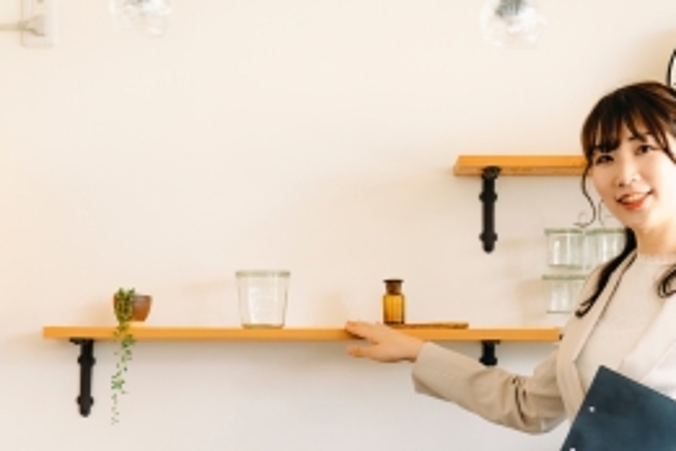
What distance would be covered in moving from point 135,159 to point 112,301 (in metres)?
0.35

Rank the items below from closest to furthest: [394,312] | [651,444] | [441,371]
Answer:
1. [651,444]
2. [441,371]
3. [394,312]

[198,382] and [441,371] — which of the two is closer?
[441,371]

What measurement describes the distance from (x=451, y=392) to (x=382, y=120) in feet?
3.29

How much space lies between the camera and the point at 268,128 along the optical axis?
4007 mm

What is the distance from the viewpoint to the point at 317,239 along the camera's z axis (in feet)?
13.1

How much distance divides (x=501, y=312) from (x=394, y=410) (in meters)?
0.35

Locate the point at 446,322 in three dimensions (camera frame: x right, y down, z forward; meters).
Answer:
(0.25, 0.23, 3.88)

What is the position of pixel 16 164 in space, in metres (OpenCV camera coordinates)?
(-0.78, -0.15, 4.02)

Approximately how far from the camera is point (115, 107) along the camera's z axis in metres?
4.03

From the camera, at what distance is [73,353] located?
4.00m

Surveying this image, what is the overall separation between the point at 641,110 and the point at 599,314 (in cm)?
36

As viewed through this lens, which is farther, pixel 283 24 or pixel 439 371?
pixel 283 24

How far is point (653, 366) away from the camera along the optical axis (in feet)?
8.75

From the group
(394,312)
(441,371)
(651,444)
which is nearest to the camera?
(651,444)

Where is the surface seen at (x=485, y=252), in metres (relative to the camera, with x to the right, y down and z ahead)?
(0.35, 0.06, 3.97)

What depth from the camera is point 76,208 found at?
13.2 ft

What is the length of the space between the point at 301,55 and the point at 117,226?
61 centimetres

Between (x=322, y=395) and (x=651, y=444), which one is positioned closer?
(x=651, y=444)

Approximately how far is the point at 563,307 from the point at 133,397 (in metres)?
1.05

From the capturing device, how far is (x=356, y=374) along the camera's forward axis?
13.1 ft

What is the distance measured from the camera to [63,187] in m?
4.02

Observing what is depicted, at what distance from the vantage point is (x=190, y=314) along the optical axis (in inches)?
157
